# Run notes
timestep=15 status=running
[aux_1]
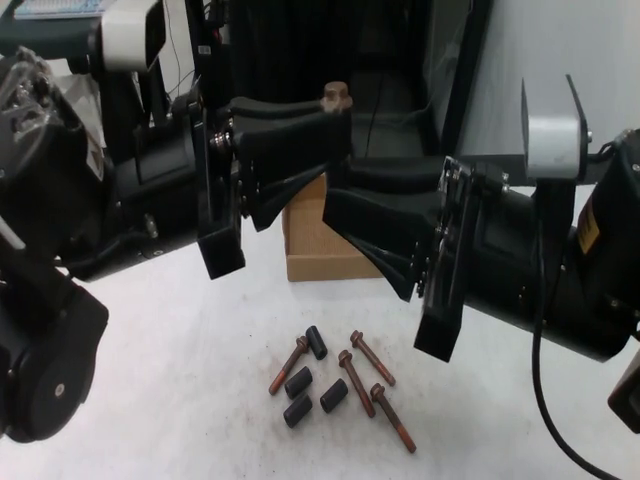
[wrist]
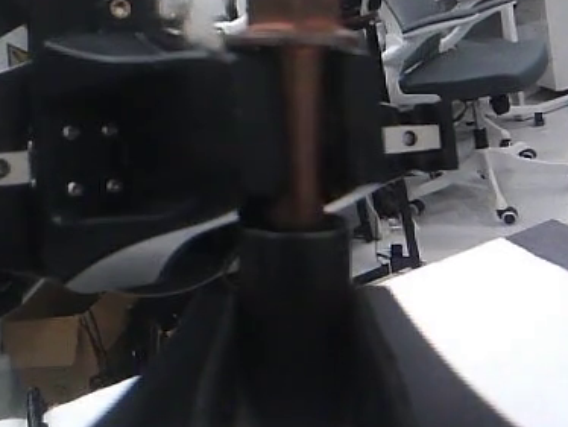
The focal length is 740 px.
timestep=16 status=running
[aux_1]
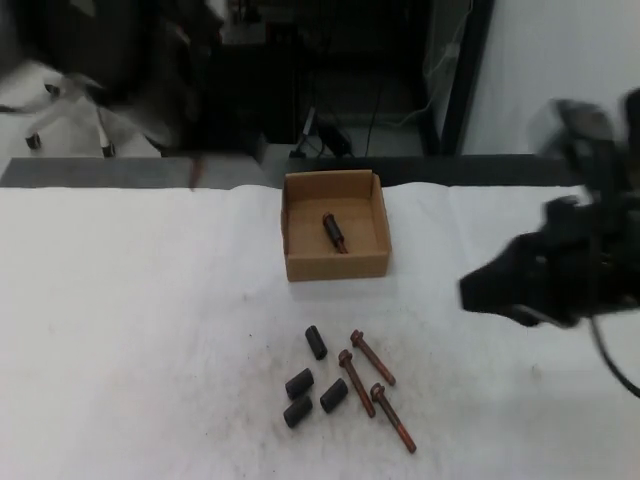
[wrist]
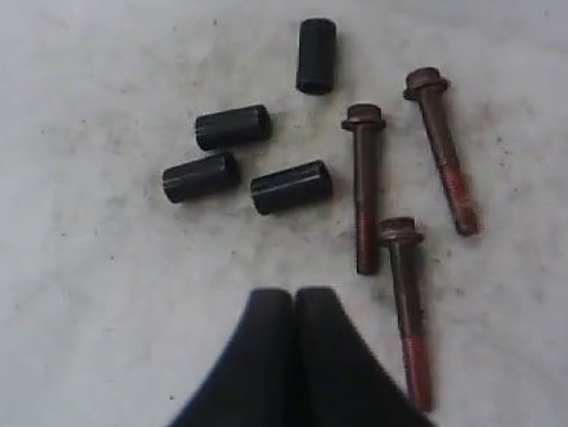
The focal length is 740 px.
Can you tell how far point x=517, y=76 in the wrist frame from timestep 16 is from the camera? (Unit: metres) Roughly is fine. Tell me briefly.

0.3 metres or so.

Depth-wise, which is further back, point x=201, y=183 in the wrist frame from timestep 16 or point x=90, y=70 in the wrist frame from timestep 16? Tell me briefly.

Point x=90, y=70 in the wrist frame from timestep 16 is deeper.

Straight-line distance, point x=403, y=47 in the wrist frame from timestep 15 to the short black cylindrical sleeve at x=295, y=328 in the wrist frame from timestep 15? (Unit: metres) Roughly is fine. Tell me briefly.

Roughly 2.5 metres.

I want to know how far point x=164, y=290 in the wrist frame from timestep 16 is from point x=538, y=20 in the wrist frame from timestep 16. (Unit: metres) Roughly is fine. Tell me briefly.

~0.2 metres

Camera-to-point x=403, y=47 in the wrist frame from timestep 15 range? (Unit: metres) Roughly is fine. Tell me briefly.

Around 2.5 metres.

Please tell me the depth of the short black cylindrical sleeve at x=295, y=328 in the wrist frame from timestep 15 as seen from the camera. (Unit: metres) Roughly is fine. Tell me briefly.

Approximately 0.1 metres.

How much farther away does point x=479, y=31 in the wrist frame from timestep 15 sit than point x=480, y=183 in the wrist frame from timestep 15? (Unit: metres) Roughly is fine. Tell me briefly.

My estimate is 0.4 metres.

